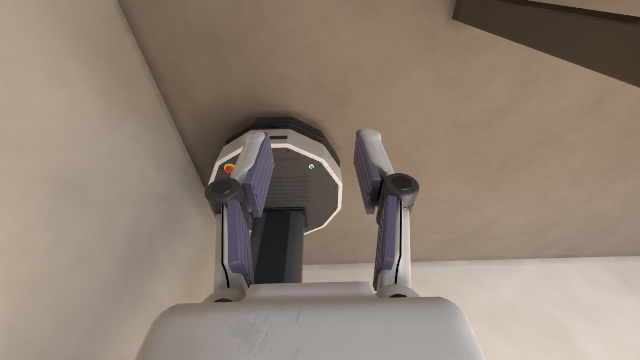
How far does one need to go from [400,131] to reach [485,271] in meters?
1.447

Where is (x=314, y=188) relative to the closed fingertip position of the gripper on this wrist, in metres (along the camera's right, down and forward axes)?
(-0.019, 0.046, 0.845)

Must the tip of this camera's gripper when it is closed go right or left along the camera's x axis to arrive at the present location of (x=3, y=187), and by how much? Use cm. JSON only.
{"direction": "left", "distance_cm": 62.9}

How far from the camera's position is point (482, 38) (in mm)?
859

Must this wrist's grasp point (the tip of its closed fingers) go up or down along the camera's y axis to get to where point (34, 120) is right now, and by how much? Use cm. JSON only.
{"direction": "up", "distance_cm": 12.2}

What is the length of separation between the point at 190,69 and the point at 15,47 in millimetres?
453

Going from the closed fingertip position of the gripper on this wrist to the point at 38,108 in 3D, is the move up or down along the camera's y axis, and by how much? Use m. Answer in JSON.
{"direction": "up", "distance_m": 0.151}

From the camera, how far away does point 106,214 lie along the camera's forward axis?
2.323ft

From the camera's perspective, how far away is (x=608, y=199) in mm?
1438

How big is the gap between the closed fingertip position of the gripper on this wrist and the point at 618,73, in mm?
539

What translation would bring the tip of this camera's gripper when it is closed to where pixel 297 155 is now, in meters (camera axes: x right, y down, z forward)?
(-0.078, -0.078, 0.736)

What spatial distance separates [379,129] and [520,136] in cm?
67.8

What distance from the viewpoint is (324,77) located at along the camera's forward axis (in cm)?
93.7

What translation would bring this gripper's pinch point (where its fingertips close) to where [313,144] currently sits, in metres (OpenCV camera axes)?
(-0.021, -0.126, 0.788)

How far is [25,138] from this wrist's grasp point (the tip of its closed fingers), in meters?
0.742

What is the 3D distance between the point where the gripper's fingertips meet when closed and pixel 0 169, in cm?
71.5

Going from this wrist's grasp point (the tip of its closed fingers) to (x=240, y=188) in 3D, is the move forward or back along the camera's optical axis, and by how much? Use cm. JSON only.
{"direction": "back", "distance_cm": 3.3}

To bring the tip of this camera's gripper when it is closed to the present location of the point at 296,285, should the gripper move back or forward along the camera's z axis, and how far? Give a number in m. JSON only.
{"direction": "back", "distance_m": 0.074}

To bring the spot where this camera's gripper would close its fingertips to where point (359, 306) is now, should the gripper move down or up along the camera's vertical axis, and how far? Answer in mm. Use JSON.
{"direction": "down", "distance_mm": 39}

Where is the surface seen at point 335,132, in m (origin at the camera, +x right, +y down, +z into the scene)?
(0.071, -0.218, 1.100)
